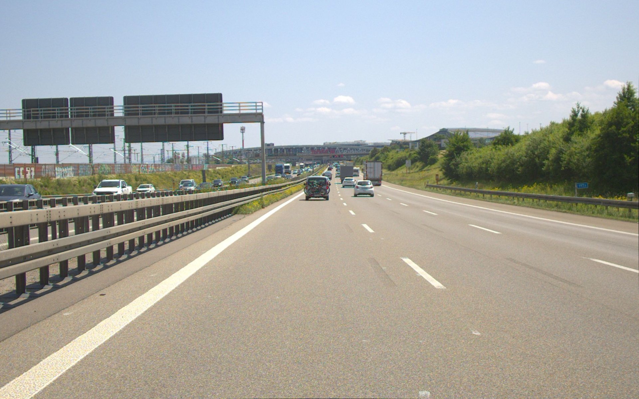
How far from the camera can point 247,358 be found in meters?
9.77

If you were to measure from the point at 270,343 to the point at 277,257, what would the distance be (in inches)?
478

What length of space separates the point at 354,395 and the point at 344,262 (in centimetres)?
1335

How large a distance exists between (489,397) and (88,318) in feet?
19.4

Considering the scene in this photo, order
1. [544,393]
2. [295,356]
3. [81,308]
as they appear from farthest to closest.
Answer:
[81,308]
[295,356]
[544,393]

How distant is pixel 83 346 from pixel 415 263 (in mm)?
11516

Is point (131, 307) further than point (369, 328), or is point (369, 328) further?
point (131, 307)

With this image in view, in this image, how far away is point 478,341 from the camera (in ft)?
35.9

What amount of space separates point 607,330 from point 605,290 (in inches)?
174

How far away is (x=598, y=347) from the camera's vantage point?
1054cm

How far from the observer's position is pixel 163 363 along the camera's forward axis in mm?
9517

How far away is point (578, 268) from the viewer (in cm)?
2003

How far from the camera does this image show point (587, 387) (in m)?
8.53

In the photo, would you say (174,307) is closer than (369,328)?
No

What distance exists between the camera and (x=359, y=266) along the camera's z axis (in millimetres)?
20511

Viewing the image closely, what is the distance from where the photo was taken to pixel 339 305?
555 inches

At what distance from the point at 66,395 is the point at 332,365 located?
2362mm

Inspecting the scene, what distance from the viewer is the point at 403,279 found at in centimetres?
1790

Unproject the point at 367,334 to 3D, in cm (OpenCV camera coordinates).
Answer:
(50, 139, 1144)

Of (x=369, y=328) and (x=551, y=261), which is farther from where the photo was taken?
(x=551, y=261)

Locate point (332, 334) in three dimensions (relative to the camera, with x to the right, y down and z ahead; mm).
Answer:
(155, 1382, 11384)

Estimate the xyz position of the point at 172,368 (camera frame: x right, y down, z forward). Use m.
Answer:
(-1.18, 1.40, 9.28)

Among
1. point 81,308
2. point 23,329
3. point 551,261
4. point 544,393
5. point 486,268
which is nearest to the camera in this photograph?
point 544,393
